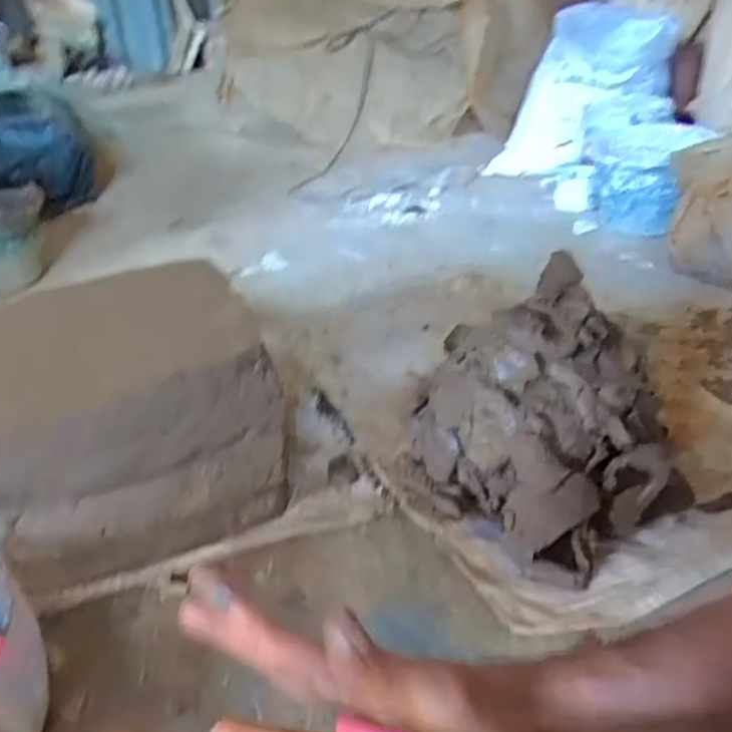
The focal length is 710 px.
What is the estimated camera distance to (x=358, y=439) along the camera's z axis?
0.895 meters

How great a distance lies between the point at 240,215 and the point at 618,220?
863 millimetres

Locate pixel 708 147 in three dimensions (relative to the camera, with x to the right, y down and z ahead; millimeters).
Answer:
(557, -353, 1213)

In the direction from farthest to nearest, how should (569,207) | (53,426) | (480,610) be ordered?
(569,207), (480,610), (53,426)

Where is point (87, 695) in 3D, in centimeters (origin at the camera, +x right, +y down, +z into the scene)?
(-25.4, 30.1, 61.4)

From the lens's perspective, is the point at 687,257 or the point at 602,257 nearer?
the point at 687,257

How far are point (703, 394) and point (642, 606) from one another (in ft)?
1.226

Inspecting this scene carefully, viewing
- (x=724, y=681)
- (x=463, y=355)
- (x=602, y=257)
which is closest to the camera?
(x=724, y=681)

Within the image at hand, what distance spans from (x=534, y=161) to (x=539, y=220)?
284 millimetres

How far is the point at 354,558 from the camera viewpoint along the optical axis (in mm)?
738

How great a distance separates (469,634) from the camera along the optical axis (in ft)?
2.136

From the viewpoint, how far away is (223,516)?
72.7 cm

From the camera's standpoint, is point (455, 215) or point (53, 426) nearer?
point (53, 426)

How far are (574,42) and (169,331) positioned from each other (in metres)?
1.276

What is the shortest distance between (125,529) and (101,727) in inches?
7.09

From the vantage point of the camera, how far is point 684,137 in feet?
4.596

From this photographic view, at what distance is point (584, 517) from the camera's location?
0.691 meters

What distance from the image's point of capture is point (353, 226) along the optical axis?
1599 mm

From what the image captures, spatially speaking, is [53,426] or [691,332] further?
[691,332]

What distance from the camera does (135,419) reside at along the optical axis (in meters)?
0.628

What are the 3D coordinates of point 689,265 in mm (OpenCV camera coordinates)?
(519, -160, 1181)

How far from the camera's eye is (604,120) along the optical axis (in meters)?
1.478

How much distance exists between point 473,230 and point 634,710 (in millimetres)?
1295
